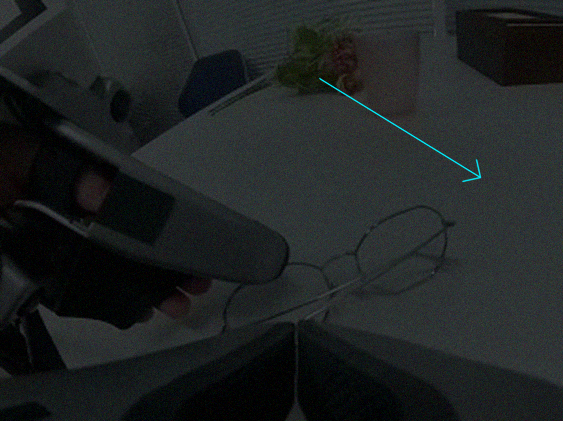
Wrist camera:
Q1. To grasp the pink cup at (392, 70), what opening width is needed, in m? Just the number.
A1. 0.070

